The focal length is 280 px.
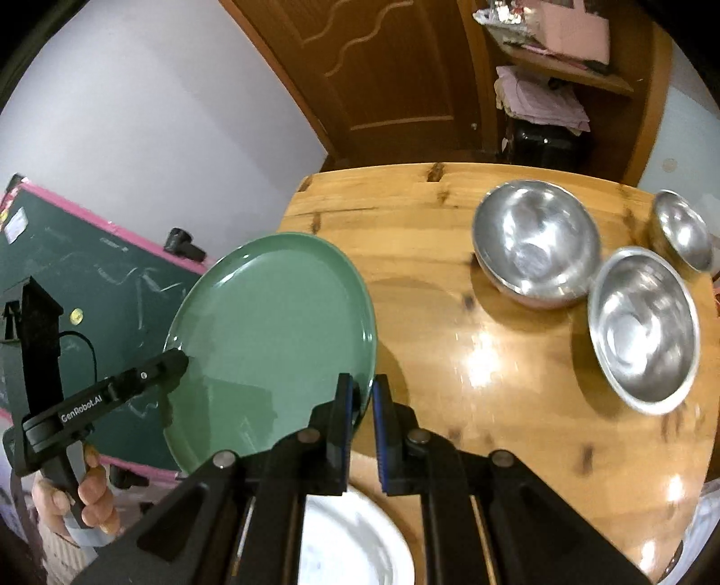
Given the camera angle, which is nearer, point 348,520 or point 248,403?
point 248,403

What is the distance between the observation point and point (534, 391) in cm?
20.6

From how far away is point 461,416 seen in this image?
0.225 meters

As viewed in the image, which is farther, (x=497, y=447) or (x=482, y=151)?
(x=482, y=151)

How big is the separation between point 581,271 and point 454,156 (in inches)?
49.87

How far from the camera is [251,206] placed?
0.991 meters

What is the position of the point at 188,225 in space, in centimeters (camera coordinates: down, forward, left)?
(-27.9, 75.2, 57.2)

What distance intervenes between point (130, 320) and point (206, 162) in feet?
2.069

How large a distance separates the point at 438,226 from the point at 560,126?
0.754 m

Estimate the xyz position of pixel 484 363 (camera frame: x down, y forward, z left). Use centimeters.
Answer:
(4.9, 23.3, -11.4)

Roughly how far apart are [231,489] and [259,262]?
0.517ft

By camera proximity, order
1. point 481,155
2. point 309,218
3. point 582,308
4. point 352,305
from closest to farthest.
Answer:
point 352,305, point 582,308, point 309,218, point 481,155

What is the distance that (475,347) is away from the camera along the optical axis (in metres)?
0.241

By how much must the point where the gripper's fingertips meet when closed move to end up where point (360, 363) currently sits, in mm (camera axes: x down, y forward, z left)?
(-10, 3, 1)

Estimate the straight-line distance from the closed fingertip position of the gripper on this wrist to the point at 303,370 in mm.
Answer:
39

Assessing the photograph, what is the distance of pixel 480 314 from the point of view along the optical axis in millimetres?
250

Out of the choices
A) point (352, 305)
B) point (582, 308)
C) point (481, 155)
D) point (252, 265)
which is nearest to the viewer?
point (352, 305)

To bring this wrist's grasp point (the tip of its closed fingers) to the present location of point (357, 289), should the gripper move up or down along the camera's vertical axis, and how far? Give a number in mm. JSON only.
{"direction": "up", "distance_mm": 47}

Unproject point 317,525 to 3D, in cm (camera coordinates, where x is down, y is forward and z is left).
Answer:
(23.2, 22.6, 4.6)

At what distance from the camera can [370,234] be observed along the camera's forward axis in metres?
0.331

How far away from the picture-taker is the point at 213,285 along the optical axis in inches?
7.59

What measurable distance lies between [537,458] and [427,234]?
0.865ft

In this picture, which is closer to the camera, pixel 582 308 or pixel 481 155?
pixel 582 308

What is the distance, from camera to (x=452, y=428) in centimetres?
22.4

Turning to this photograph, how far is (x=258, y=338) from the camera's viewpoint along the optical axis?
0.168 m

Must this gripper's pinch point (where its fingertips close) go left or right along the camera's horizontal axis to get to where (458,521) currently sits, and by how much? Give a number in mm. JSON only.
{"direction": "right", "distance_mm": 20}

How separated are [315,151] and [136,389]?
1.473 meters
